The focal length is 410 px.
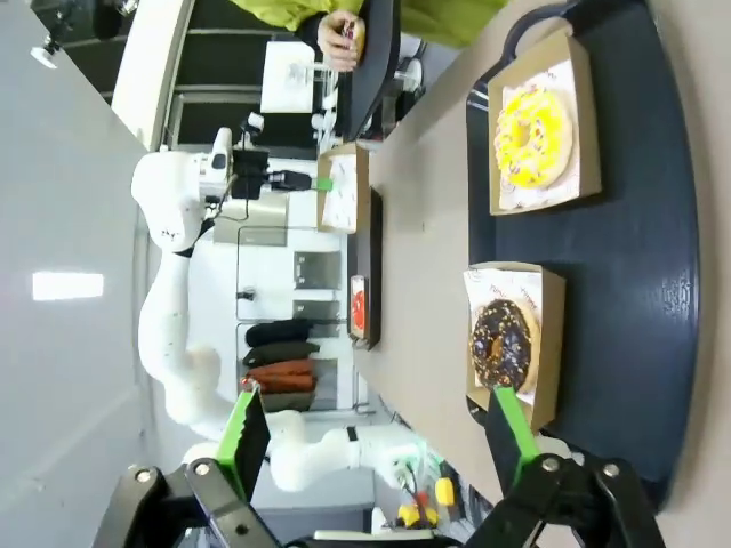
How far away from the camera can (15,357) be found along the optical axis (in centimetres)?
163.9

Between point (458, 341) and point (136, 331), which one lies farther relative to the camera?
point (136, 331)

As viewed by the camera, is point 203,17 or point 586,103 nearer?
point 586,103

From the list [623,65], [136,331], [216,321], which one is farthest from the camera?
[216,321]

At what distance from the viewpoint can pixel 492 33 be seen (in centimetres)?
43.7

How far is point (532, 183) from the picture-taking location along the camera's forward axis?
325 mm

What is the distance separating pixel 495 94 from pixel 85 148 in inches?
118.96

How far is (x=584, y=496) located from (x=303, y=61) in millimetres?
3458

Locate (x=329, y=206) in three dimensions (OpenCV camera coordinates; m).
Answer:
(-0.065, -0.134, 0.718)

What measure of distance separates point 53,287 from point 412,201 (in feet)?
8.170

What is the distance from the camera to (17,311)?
5.558ft

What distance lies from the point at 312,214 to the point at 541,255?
4093 millimetres

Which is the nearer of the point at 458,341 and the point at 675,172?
the point at 675,172

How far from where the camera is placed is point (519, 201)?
1.195 feet

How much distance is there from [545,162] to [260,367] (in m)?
3.909

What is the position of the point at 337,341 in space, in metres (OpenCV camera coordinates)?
(-0.303, 0.621, 4.296)

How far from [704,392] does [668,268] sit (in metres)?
0.083

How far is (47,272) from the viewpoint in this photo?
2.031 m

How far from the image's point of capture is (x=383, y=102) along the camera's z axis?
3.003 metres

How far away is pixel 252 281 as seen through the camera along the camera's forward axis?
164.96 inches

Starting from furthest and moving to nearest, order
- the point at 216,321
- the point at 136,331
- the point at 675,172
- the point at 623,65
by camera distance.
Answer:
the point at 216,321, the point at 136,331, the point at 623,65, the point at 675,172

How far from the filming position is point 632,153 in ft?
0.807

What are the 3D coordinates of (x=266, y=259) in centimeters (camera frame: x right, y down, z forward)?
(-103.8, -23.7, 422.6)
